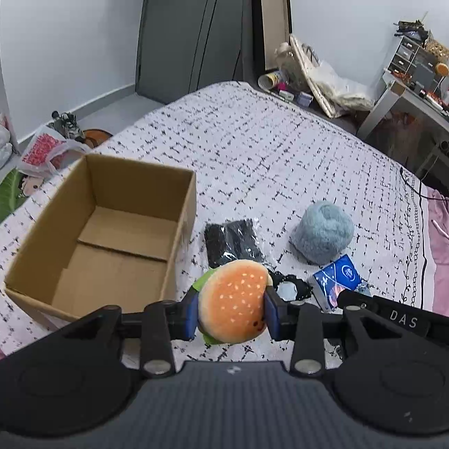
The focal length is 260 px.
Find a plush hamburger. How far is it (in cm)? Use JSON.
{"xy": [230, 296], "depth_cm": 12.7}
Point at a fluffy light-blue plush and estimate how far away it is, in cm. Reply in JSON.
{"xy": [324, 231], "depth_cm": 31.1}
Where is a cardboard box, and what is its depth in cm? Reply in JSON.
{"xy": [104, 244], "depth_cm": 30.3}
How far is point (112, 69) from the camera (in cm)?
118.4
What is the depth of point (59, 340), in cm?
6.2
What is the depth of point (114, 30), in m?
0.988
